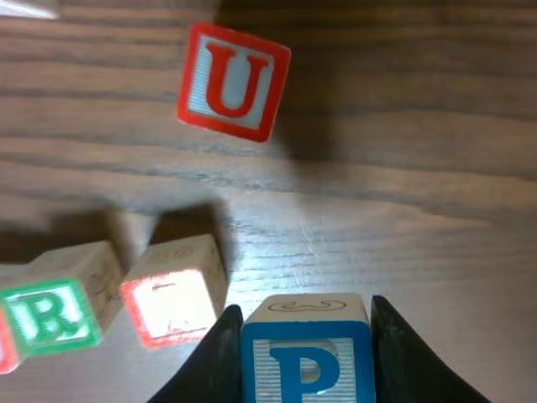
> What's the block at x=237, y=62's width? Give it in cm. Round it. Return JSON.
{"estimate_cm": 3}
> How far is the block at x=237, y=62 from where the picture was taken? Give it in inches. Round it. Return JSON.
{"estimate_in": 4}
